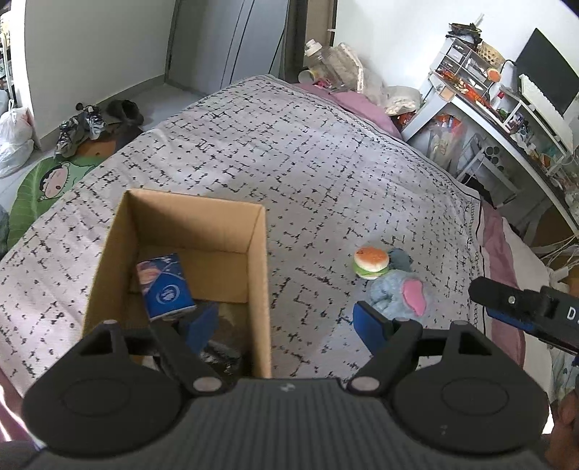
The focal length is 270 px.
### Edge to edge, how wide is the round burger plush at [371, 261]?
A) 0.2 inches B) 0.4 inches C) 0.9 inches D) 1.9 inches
D

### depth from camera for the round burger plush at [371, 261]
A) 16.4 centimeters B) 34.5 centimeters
B

